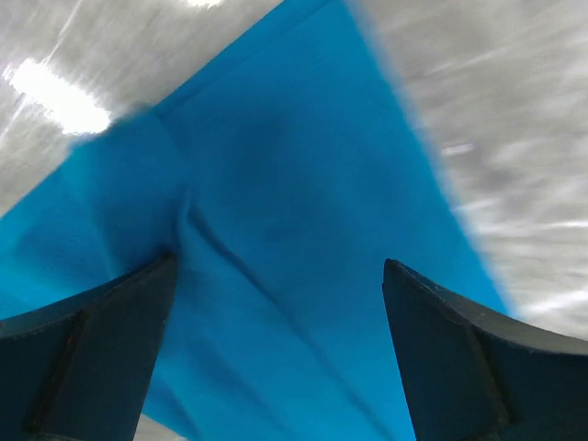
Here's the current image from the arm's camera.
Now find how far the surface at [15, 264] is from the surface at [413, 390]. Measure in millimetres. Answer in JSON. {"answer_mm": 157}
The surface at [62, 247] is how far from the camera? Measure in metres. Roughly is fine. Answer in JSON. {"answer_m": 0.14}
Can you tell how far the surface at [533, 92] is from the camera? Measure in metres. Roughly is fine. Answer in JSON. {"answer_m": 0.15}
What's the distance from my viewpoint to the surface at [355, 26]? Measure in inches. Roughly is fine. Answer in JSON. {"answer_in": 5}
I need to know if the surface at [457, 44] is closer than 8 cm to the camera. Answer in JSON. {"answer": false}
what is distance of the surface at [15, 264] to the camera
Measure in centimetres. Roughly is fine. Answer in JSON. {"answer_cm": 14}
